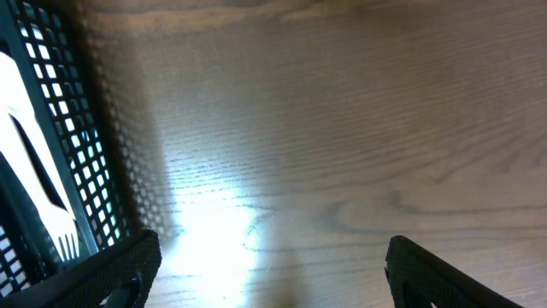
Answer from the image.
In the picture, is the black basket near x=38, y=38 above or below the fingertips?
above

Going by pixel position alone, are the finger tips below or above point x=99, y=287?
above

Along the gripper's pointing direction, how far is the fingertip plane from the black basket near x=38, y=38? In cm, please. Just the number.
11.5

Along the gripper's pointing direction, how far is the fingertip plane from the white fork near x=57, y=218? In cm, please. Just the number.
13.3

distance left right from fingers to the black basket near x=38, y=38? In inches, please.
5.8 to the left

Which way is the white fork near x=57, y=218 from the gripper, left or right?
left

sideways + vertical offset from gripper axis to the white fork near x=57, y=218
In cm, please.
19.9 to the left and 9.0 down

